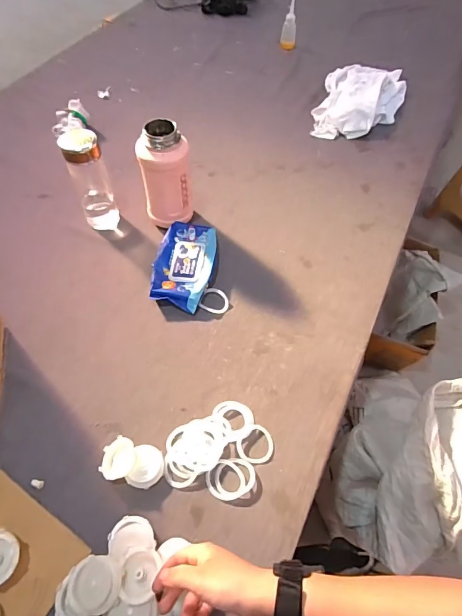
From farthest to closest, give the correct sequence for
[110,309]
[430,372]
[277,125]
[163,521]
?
[430,372] → [277,125] → [110,309] → [163,521]

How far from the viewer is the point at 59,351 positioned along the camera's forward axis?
0.702 m

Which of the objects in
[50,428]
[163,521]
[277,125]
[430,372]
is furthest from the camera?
[430,372]

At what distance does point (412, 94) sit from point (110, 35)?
105.3 cm

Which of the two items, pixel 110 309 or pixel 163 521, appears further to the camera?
pixel 110 309

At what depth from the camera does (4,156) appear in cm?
102.3

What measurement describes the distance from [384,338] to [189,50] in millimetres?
1198

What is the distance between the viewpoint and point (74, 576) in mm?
486

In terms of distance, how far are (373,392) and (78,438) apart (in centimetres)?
77.1

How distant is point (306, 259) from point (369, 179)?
0.312 metres

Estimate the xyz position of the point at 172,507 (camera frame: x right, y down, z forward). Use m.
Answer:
(-0.085, 0.288, 0.563)

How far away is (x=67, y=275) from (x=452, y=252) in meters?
1.872

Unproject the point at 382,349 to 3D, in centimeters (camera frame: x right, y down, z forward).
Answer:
(51.4, 14.0, 131.9)

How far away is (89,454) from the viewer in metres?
0.600

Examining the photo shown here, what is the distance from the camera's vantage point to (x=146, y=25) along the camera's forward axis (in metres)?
1.459

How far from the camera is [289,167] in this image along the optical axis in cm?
100.8

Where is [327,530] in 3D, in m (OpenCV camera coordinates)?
(0.295, 0.682, 1.192)

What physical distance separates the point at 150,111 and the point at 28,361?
0.817m

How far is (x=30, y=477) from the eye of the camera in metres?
0.581

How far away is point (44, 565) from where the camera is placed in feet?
1.695

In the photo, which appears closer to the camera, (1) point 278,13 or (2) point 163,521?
(2) point 163,521

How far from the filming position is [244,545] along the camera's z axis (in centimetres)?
54.3

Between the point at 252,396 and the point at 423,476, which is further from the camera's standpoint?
the point at 423,476
